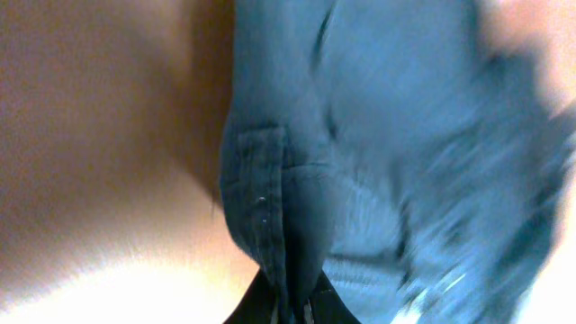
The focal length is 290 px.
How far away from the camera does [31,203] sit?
111 millimetres

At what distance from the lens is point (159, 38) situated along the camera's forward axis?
0.476 ft

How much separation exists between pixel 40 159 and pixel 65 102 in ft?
0.082

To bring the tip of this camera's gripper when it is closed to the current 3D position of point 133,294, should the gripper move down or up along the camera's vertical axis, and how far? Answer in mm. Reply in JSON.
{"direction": "down", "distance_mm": 26}

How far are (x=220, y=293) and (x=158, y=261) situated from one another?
39 mm

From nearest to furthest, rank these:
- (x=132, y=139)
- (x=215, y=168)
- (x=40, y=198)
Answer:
(x=40, y=198)
(x=132, y=139)
(x=215, y=168)

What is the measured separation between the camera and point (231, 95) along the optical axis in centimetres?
16.9

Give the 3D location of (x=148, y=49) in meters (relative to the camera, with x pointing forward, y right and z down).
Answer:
(0.141, -0.069, -0.055)

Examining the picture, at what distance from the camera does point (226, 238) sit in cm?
16.3

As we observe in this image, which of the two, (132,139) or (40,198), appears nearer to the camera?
(40,198)

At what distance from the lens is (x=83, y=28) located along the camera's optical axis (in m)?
0.124

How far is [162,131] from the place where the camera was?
0.144 meters

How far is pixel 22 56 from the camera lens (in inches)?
4.39

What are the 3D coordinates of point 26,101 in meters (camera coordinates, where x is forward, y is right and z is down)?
(0.111, -0.101, -0.024)

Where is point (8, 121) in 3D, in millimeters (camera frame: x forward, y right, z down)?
(108, -105, -16)

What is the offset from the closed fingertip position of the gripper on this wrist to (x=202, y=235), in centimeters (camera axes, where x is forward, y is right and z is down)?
(5.8, -4.5, 0.4)

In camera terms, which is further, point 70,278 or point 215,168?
point 215,168

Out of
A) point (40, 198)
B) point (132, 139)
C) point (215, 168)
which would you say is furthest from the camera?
point (215, 168)

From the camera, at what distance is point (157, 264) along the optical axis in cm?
13.8

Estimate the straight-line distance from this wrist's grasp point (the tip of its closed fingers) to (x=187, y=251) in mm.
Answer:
74

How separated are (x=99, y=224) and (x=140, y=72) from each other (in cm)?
7.2

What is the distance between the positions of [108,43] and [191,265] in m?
0.113

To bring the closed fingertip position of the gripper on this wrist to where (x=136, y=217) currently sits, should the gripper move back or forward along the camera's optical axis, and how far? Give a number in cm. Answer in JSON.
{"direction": "forward", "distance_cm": 3.9}

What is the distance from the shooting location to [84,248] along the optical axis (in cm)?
12.0

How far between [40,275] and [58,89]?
0.074 meters

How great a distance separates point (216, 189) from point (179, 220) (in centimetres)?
2.5

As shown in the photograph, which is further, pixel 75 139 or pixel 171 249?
pixel 171 249
